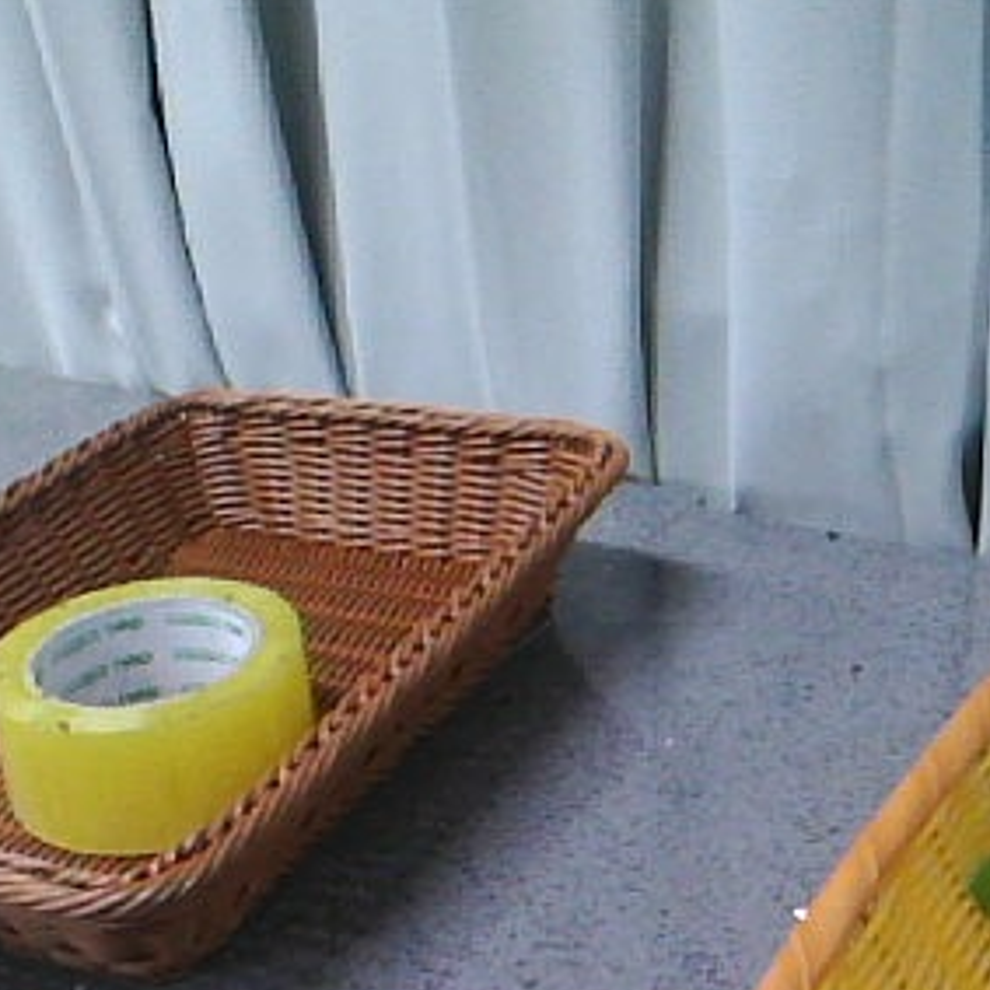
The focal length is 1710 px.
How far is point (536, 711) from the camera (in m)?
0.652
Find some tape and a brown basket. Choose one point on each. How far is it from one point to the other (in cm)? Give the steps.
Tape: pixel (204, 694), depth ≈ 55.8 cm
Brown basket: pixel (414, 529), depth ≈ 75.0 cm
Gap in the image plane ≈ 9.6 cm
Depth gap = 75.0 − 55.8 = 19.2 cm
Distance = √(gap in the image plane² + depth gap²) = √(9.6² + 19.2²) = 21.5 cm
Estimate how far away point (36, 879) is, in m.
0.485
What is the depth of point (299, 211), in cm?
87.0
